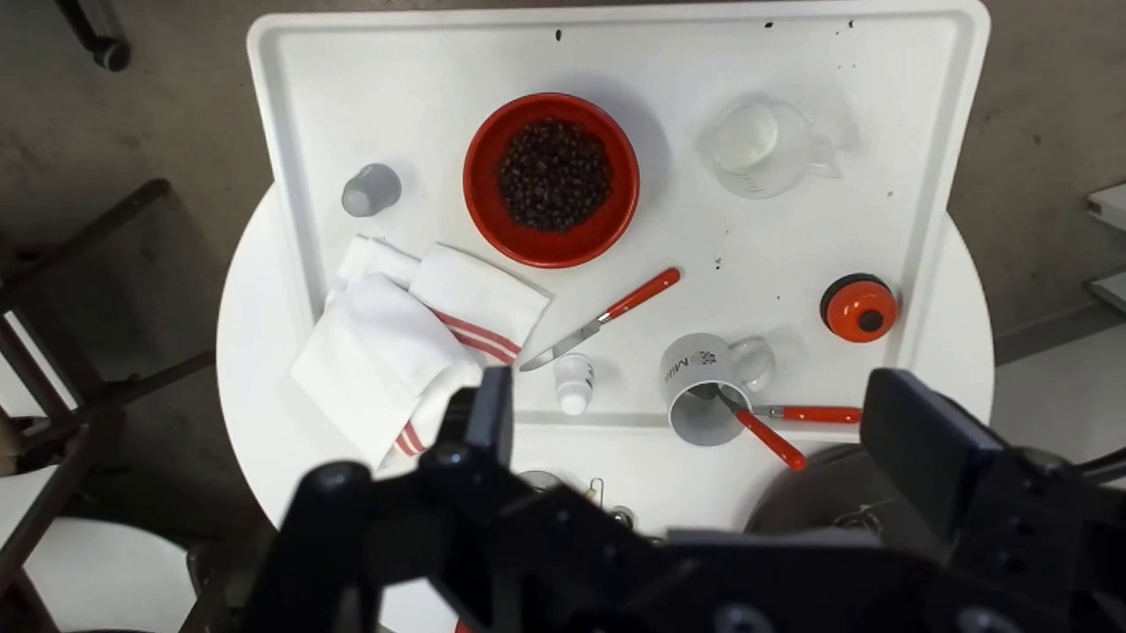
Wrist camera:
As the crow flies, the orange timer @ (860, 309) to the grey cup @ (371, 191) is 49.4 centimeters.
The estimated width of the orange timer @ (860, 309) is 7.2 centimeters.
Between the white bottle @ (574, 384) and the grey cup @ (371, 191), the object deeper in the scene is the white bottle.
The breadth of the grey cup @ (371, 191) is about 4.5 centimeters.
